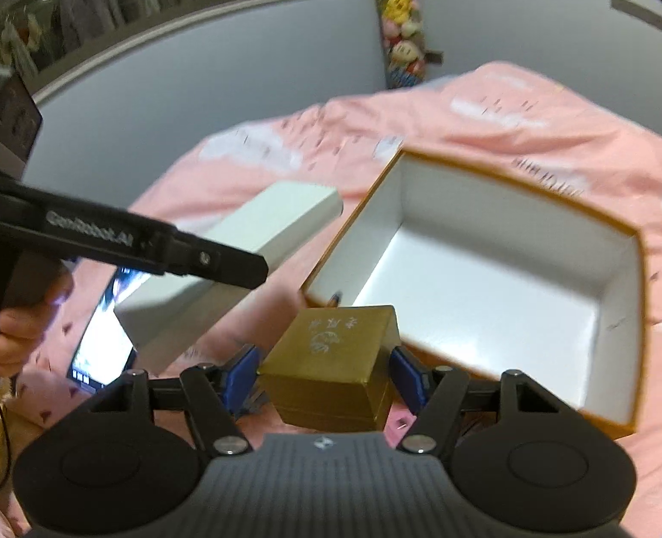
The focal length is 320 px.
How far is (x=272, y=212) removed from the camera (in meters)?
0.20

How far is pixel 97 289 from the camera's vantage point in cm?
30.0

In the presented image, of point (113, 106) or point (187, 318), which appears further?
point (113, 106)

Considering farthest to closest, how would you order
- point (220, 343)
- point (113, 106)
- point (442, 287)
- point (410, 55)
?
point (410, 55) → point (113, 106) → point (442, 287) → point (220, 343)

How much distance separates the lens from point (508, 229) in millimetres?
346

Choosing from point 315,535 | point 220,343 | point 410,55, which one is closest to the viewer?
point 315,535

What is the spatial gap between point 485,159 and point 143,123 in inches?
47.30

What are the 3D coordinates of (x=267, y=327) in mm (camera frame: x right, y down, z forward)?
(-62, 56, 305)

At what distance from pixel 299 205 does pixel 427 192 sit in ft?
0.77

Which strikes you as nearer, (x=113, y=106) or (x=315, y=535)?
(x=315, y=535)

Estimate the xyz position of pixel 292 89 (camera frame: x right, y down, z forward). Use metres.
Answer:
(-0.192, -0.920, 1.451)

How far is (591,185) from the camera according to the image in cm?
40.5

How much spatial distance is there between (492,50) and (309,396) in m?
2.12

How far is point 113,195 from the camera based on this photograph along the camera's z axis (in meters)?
1.06

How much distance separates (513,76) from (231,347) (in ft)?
3.68

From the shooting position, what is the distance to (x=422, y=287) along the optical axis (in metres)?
0.37

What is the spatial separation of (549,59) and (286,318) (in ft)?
6.53

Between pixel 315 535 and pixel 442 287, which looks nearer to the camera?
pixel 315 535

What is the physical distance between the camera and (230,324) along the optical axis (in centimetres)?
29.2

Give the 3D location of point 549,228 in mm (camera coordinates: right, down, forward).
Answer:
(252, -48, 306)

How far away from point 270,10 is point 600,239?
156.7 cm

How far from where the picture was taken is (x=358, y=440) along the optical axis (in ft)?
0.19

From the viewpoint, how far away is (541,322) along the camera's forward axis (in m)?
0.31
